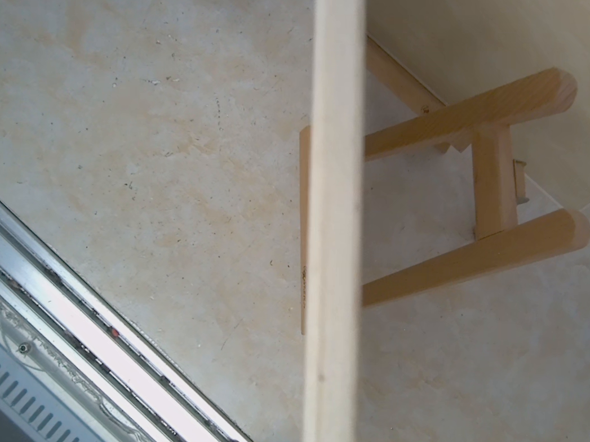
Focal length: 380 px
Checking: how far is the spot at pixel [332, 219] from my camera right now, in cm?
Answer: Around 6.7 cm
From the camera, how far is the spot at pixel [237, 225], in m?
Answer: Around 0.413 m
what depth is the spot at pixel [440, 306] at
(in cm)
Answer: Around 40.5 cm
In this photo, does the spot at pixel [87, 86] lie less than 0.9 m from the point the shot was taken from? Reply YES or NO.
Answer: YES
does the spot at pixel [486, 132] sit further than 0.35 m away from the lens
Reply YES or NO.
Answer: NO
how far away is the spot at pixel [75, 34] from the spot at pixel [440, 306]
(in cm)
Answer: Around 48.1 cm
